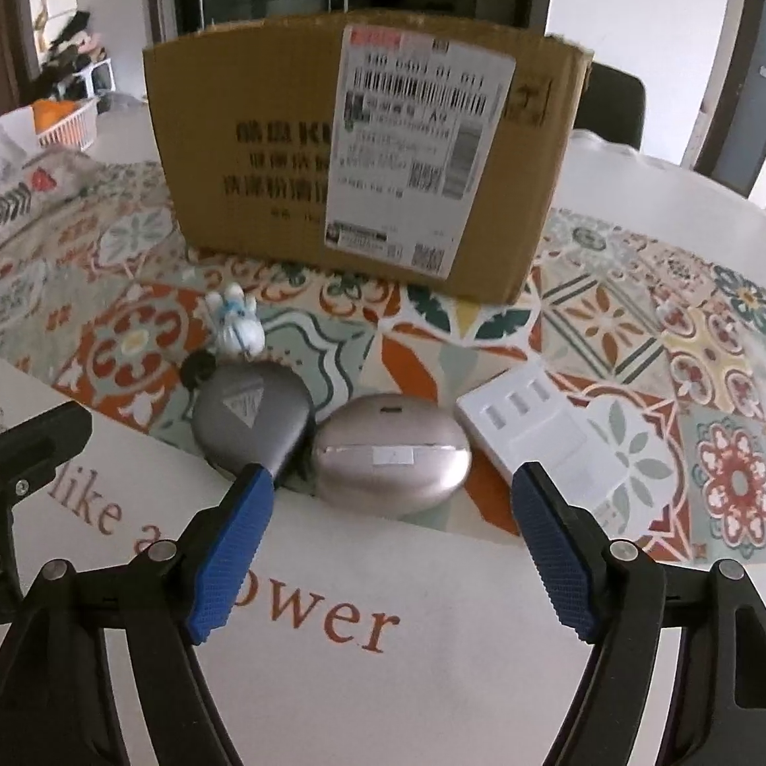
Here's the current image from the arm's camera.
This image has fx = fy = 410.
From the camera's own point of view, is the cardboard box seen at 248,97 toward its right or left?
left
Suppose another picture is butted against this photo's left edge. Is the cardboard box seen at 248,97 nearer that shared border than the opposite edge?
yes
